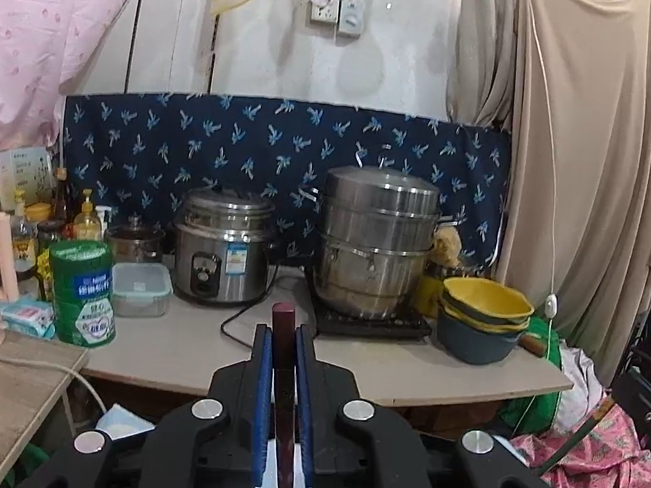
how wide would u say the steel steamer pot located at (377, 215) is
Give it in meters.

0.251 m.

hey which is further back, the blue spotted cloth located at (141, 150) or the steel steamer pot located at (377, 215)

The blue spotted cloth.

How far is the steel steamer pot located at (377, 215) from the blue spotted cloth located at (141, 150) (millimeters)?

734 mm.

